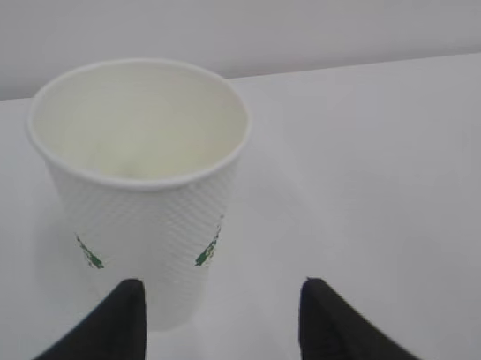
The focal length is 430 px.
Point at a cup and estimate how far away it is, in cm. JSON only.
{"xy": [139, 185], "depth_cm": 13.5}
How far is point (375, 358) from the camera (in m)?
0.078
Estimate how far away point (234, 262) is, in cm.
26.4
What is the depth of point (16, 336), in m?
0.219
